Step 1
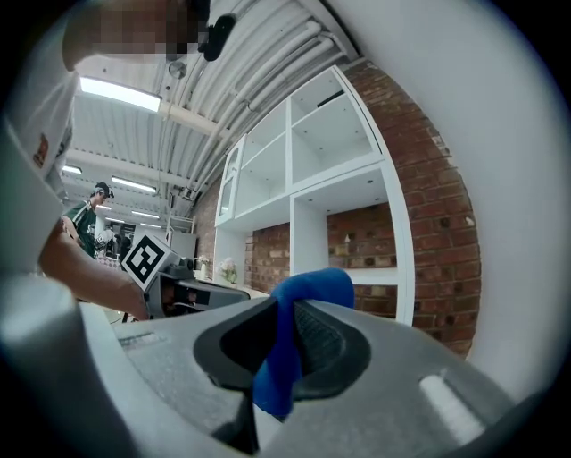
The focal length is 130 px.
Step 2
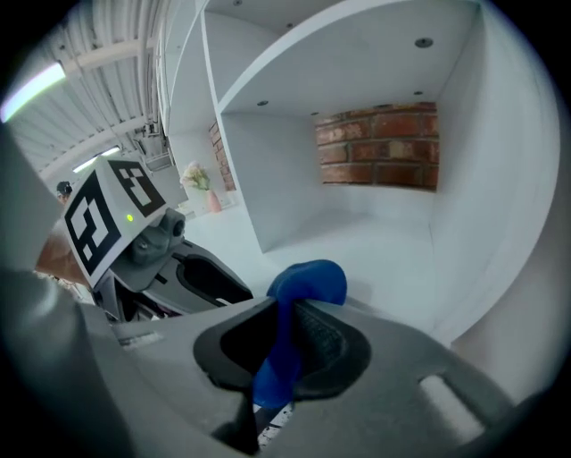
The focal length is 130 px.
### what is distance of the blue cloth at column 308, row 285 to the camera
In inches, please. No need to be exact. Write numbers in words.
four inches

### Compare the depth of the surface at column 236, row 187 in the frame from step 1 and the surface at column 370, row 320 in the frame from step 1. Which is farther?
the surface at column 236, row 187 in the frame from step 1

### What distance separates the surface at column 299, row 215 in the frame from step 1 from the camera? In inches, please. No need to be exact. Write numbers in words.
seventeen inches

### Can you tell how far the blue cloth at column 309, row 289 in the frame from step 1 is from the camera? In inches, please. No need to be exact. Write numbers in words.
four inches

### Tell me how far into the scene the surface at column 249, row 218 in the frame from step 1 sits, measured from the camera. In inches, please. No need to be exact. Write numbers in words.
twenty-eight inches

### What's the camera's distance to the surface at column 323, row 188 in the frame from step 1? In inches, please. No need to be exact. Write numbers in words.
fourteen inches

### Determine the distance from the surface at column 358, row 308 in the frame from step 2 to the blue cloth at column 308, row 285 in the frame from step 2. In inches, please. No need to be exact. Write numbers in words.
three inches

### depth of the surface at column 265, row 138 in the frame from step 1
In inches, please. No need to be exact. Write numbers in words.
thirty-four inches

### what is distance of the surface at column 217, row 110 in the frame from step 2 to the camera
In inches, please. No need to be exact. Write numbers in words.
five inches

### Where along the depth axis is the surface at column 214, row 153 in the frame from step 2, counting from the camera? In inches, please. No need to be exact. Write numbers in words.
twenty-eight inches

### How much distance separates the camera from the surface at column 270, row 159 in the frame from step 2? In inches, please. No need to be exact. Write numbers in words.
eight inches

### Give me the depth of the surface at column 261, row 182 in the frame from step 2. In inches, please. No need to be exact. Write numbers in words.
eight inches

